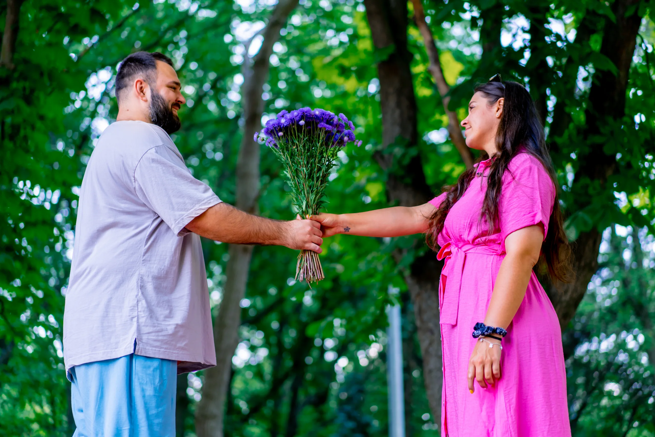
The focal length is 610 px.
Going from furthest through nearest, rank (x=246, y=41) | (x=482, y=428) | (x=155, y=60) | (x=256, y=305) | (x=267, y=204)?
(x=256, y=305), (x=267, y=204), (x=246, y=41), (x=155, y=60), (x=482, y=428)

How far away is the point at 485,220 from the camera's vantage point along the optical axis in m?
2.43

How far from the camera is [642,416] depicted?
864 centimetres

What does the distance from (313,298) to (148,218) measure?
11152mm

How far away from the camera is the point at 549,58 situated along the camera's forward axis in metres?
4.91

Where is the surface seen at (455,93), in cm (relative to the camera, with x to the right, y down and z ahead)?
(90, -88, 434)

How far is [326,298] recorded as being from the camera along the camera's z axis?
13.8 metres

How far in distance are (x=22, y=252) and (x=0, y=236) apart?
0.32 meters

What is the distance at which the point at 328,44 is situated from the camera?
9516mm

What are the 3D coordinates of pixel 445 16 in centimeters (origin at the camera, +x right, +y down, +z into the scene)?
(83, -141, 429)

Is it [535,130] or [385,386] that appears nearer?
[535,130]

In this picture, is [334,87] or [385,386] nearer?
[334,87]

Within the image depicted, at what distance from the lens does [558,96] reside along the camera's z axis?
4.18 m

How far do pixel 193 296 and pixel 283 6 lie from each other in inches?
232

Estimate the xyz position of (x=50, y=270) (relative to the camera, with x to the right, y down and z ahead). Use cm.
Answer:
(-436, 82, 964)

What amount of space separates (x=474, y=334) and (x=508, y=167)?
69 centimetres

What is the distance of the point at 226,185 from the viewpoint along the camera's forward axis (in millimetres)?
12586

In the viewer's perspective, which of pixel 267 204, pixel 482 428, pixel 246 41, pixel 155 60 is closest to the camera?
pixel 482 428

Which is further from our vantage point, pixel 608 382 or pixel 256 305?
pixel 256 305

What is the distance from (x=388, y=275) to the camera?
5.91 metres

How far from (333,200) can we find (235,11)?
338 cm

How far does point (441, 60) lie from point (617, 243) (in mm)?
4158

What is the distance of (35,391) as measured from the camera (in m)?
6.30
